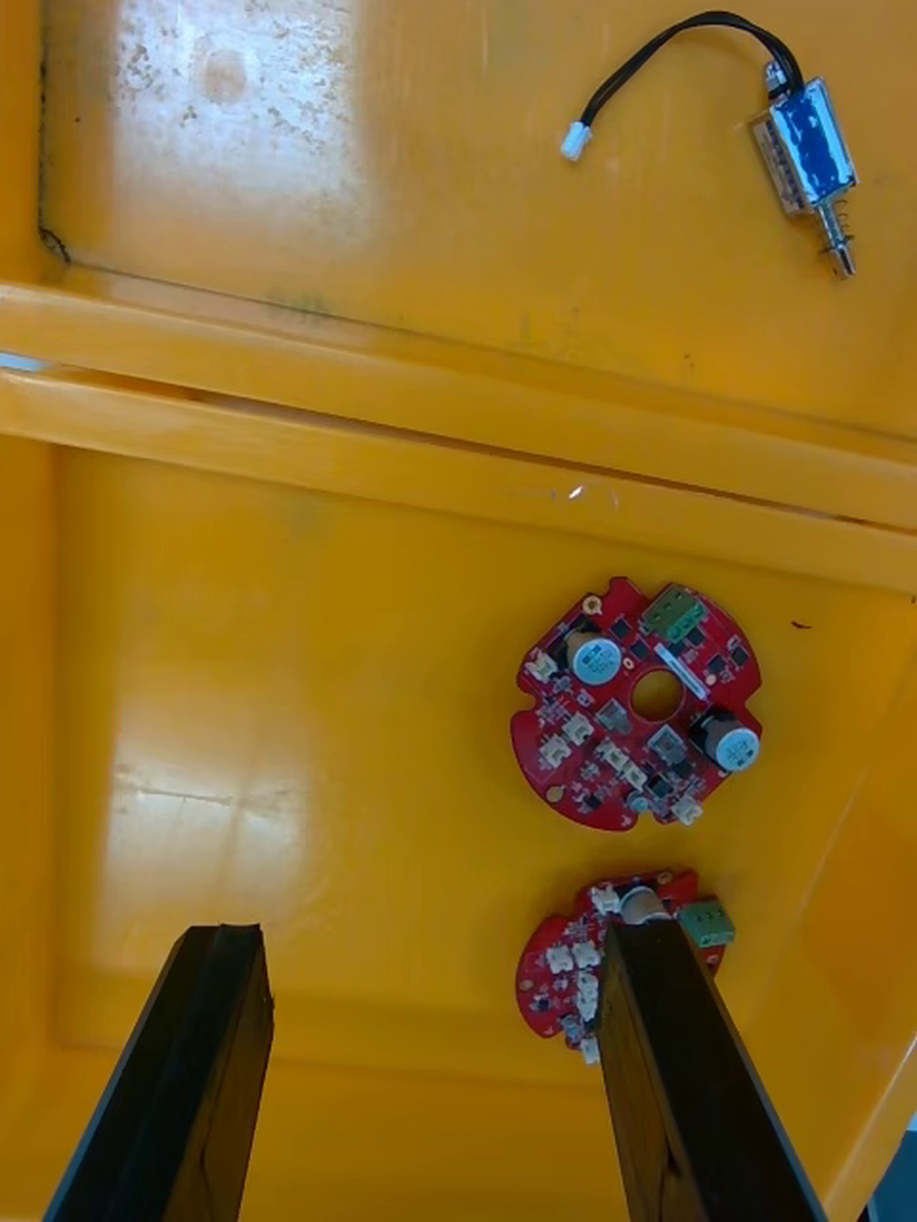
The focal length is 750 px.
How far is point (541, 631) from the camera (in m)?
0.261
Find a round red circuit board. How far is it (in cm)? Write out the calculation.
Location: (583, 739)
Edge pixels: (547, 800), (729, 617)
Size in pixels = √((729 − 547)² + (800 − 617)²) = 258 px
True size ≈ 9.0 cm
Distance from the camera = focal length × true size ÷ size in pixels = 750 × 9.0 ÷ 258 = 26.2 cm
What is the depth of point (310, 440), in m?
0.172
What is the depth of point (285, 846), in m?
0.288
